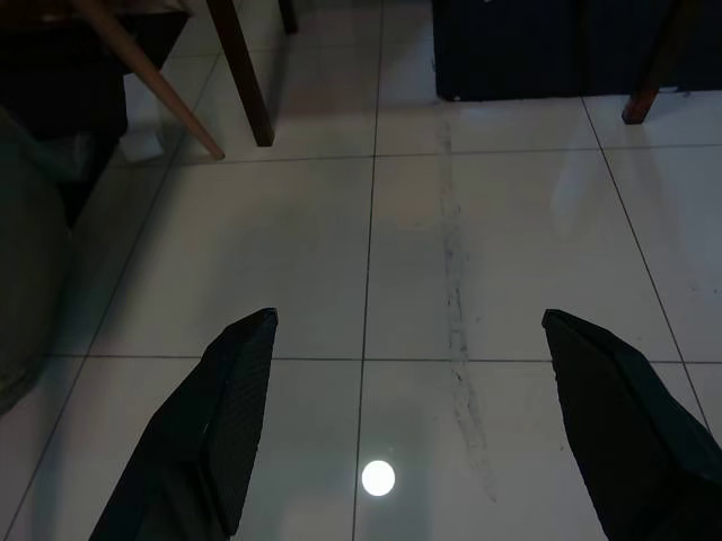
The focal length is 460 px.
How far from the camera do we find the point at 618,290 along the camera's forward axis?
2.797ft

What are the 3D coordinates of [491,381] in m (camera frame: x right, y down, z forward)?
(0.219, 0.196, 0.779)

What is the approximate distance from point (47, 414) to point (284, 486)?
0.478 meters

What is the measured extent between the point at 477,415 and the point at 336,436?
0.764 feet

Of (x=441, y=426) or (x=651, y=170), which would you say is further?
(x=651, y=170)

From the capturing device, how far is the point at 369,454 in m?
0.732

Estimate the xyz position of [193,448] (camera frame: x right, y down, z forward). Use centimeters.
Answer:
(-2.5, 2.7, 6.7)

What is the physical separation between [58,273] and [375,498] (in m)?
0.741

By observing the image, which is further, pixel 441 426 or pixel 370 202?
pixel 370 202

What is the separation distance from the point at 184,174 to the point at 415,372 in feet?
2.540

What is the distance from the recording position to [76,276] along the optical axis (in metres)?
1.009

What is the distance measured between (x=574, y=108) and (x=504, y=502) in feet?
3.089

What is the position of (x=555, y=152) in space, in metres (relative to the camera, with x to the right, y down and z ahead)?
(0.451, -0.264, 1.069)

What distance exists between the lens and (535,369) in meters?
0.783

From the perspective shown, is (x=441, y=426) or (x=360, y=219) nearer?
(x=441, y=426)

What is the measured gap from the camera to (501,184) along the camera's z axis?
102.8 cm

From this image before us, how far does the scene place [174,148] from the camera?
122.7 cm

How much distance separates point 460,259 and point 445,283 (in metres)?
0.065

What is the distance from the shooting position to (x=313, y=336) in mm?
863

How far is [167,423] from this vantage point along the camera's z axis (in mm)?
71

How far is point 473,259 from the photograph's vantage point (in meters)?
0.921
